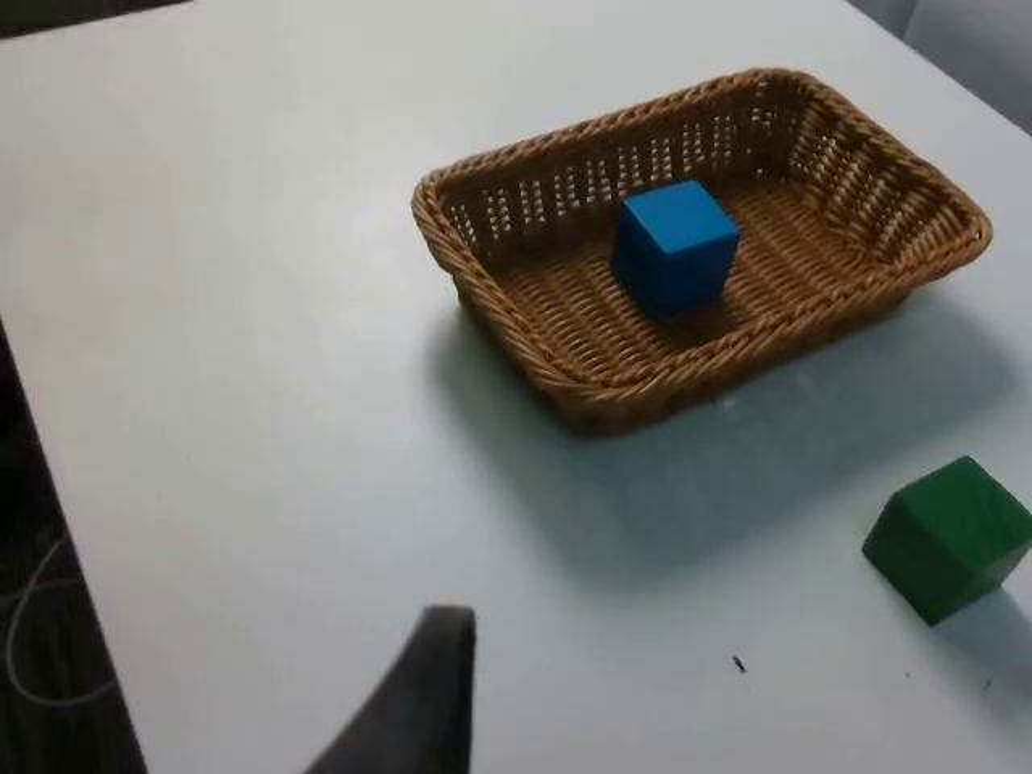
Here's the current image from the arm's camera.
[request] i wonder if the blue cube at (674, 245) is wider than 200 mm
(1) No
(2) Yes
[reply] (1) No
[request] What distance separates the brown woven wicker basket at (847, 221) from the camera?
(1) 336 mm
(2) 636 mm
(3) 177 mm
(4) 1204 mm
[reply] (2) 636 mm
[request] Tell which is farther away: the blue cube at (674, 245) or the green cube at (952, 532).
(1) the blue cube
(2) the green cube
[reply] (1) the blue cube
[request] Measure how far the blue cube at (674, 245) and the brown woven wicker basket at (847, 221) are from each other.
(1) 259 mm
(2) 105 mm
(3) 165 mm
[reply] (3) 165 mm
